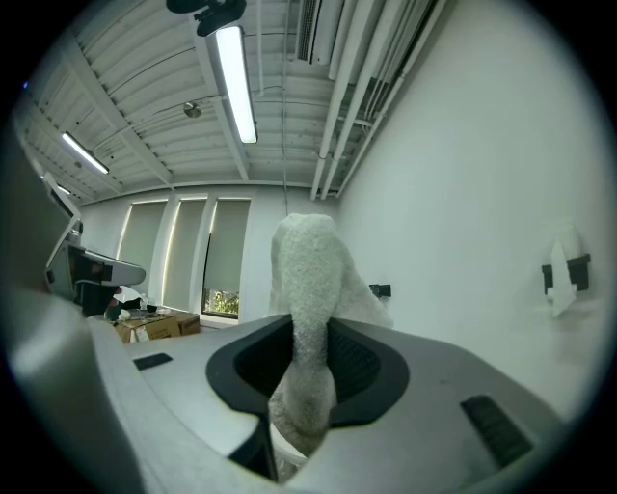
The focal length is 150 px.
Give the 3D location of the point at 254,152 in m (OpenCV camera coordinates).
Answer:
(-0.829, -1.358, 2.020)

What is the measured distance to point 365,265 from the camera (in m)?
1.504

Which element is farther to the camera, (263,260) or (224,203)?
(224,203)

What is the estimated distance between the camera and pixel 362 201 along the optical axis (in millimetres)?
1651

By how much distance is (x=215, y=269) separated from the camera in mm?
2243

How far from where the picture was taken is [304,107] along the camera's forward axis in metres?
1.345

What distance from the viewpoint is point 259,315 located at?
2.007 m

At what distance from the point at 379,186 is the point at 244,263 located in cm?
213.4

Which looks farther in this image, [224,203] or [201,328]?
[224,203]

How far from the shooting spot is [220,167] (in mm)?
2234

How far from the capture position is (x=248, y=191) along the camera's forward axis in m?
2.566

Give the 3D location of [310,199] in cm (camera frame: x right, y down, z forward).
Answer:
(7.7, -72.5, 258.4)

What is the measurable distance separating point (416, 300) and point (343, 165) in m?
2.201

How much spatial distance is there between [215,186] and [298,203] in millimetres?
1703

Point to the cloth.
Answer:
(307, 281)

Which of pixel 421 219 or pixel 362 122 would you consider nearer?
pixel 421 219

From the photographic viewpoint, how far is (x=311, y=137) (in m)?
1.764

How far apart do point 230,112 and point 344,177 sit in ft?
6.386
